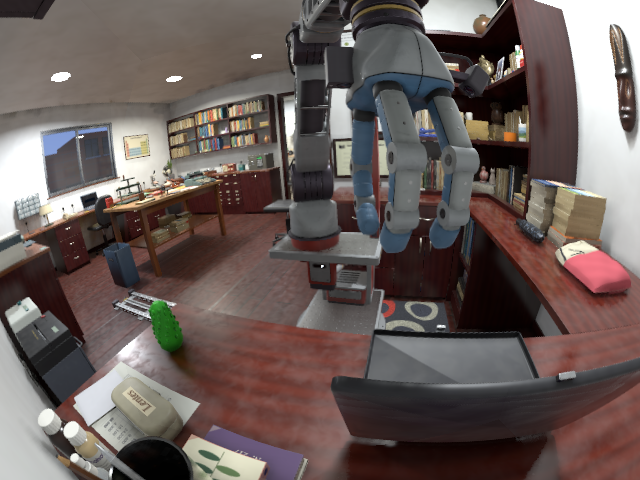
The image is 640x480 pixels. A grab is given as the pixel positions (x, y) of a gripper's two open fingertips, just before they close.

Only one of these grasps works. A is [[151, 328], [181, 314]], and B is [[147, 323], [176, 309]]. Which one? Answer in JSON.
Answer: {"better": "B", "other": "misses"}

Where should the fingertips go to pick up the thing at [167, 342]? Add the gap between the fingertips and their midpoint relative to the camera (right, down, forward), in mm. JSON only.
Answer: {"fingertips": [[146, 320], [174, 312]], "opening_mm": 66, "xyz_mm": [-330, 159, 465]}

